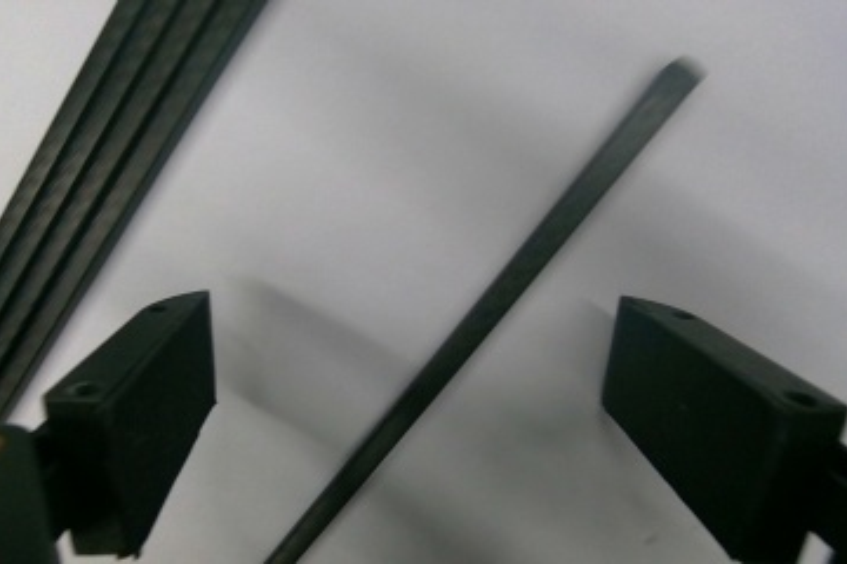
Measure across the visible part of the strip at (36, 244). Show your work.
True size ≈ 2.4 cm
Opposite edges: (0, 222), (90, 278)
Size in the image = √((90 − 0)² + (278 − 222)²) = 106 px
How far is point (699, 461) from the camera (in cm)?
6.9
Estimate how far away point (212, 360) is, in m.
0.109
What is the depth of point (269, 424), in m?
0.111
